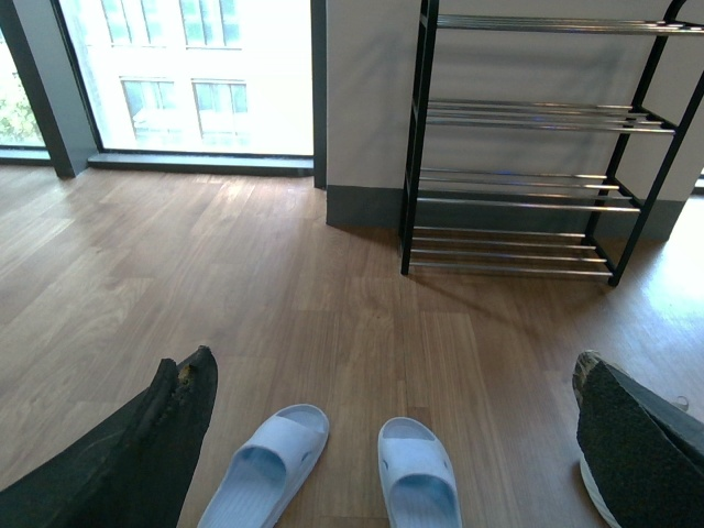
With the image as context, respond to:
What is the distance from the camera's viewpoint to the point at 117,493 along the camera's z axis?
64mm

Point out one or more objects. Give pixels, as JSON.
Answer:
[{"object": "rack", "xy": [528, 187]}, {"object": "large window", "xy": [187, 76]}]

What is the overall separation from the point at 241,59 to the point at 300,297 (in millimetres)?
1241

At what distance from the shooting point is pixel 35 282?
3.134 feet

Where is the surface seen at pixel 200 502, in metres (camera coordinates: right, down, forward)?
(-0.191, 0.294, 0.550)

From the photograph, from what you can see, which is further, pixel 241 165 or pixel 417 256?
pixel 241 165

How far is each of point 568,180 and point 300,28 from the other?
1.133 metres

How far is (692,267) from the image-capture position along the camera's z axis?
40.86 inches

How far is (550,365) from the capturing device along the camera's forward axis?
764 mm

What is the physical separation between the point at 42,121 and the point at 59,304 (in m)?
0.975

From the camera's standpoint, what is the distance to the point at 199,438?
9.1 cm

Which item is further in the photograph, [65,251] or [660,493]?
[65,251]

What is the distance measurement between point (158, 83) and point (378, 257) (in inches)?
52.46

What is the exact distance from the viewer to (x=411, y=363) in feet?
2.508

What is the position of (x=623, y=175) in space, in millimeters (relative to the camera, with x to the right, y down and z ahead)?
(716, -248, 1149)

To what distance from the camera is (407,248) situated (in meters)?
1.003

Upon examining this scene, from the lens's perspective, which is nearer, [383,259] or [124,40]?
[383,259]

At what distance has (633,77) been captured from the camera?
0.959 meters
